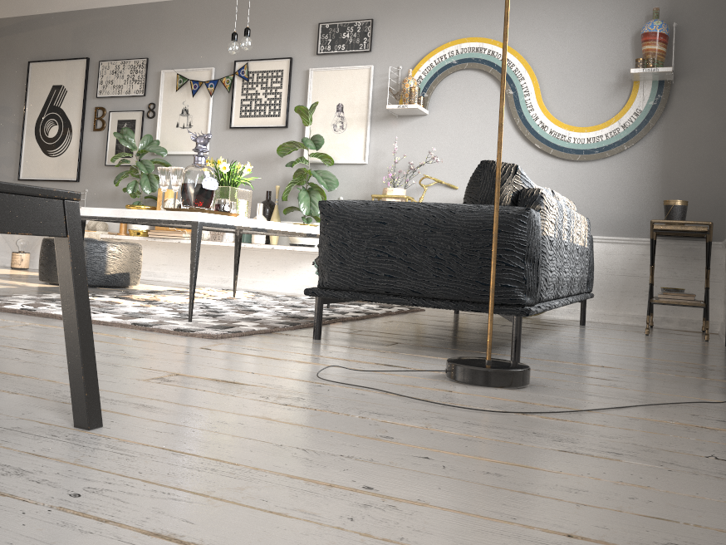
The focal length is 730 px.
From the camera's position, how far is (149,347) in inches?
101

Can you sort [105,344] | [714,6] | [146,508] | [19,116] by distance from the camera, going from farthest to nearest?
[19,116] > [714,6] > [105,344] > [146,508]

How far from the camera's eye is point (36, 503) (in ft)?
3.39

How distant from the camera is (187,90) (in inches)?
259

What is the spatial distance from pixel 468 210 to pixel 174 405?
1.51m

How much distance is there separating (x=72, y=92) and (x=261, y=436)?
21.6 feet

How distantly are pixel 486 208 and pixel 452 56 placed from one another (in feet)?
10.2

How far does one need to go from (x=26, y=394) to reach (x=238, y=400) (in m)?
0.48

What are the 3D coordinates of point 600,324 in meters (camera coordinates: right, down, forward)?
(1.59, 0.34, 5.00)

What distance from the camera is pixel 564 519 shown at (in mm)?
1123

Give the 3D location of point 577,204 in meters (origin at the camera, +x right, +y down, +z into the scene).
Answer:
(1.53, -0.48, 5.25)

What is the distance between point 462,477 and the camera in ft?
4.27

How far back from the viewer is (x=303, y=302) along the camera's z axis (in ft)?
15.9

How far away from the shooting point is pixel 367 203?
2.98 meters

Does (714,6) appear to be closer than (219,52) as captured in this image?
Yes

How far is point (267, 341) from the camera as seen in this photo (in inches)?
115

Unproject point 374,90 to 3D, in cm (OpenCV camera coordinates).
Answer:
(9, -147, 587)

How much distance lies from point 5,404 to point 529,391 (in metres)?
1.40

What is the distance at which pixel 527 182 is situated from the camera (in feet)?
10.0

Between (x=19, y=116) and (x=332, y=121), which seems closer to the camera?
(x=332, y=121)

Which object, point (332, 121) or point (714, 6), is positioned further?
point (332, 121)

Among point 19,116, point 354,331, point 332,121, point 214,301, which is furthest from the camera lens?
point 19,116

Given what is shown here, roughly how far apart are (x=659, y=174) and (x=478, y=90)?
143 cm
